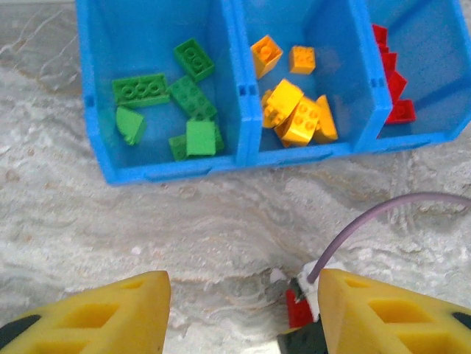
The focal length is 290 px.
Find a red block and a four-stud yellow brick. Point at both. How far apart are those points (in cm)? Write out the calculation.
Red block: at (402, 113), depth ≈ 43.1 cm
Four-stud yellow brick: at (302, 55), depth ≈ 41.2 cm
Offset in the image plane ≈ 17.5 cm
Depth offset = 43.1 - 41.2 = 1.9 cm
Distance = √(offset in the image plane² + depth offset²) = √(17.5² + 1.9²) = 17.6 cm
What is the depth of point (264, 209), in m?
0.388
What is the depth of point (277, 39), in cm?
43.1
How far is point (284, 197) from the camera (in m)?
0.396
